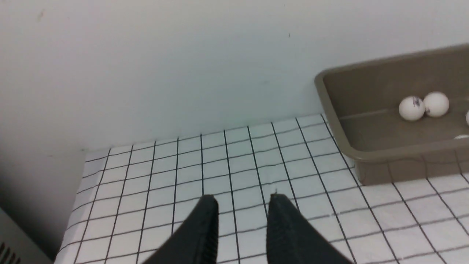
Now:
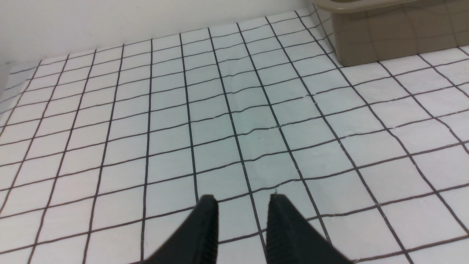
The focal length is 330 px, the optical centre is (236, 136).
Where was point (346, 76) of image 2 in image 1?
[365, 196]
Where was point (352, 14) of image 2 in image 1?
[369, 156]
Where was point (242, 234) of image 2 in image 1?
out of view
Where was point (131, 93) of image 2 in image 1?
[185, 193]
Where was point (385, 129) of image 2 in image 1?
[395, 260]
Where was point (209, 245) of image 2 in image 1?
on the gripper
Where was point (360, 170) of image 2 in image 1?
out of view
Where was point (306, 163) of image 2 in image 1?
out of view
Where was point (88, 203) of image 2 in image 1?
out of view
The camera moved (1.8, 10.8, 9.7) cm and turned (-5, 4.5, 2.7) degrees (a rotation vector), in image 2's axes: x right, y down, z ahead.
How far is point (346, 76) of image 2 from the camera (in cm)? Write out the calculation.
Match in image 1: (365, 196)
Lens distortion: small
Corrected for the turn = (365, 196) rotated by (5, -4.5, -2.7) degrees = (337, 160)
Parallax in y = 160 - 76 = 84 px
Pixels from centre = 160 - 136 = 24 px
Depth = (focal length * move down - pixels from centre * move ahead) / parallax = (330 * 10.8 - 24 * 9.7) / 84 = (3564 - 232.8) / 84 = 3331.2 / 84 = 39.7 cm
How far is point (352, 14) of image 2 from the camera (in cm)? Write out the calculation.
Match in image 1: (369, 156)
Lens distortion: small
Corrected for the turn = (369, 156) rotated by (5, -4.5, -2.7) degrees = (340, 122)
Parallax in y = 122 - 14 = 108 px
Pixels from centre = 122 - 136 = -14 px
Depth = (focal length * move down - pixels from centre * move ahead) / parallax = (330 * 10.8 - (-14) * 9.7) / 108 = (3564 - (-135.8)) / 108 = 3699.8 / 108 = 34.3 cm
